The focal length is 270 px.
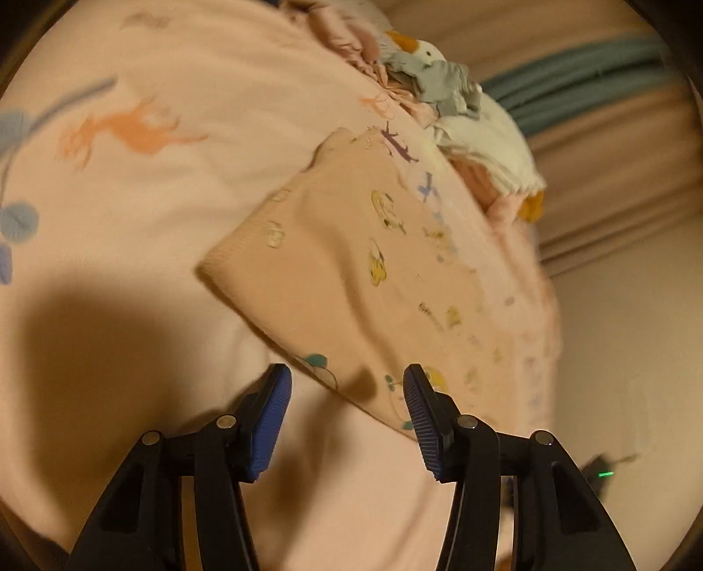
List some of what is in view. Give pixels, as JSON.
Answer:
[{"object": "curtain", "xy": [615, 145]}]

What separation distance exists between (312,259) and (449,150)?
1.628 feet

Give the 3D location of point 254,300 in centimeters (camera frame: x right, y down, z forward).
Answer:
(-4.1, 0.0, 11.0)

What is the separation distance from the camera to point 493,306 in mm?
420

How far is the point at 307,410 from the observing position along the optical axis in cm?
11.5

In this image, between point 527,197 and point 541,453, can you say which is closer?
point 541,453

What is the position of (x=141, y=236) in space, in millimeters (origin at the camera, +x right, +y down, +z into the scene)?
(-84, -26, 82)

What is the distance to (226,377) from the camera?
0.308ft

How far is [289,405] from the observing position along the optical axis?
109 mm

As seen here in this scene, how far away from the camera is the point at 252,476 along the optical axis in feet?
0.20

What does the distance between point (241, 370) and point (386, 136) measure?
36.2 centimetres

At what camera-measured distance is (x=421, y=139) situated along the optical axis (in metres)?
0.41

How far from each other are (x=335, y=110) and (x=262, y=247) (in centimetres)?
21.9

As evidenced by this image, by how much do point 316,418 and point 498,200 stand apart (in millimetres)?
572

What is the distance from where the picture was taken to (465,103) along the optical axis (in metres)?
0.49

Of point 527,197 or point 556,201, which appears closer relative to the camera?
point 527,197

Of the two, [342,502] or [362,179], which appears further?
[362,179]

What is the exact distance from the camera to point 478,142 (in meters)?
0.46
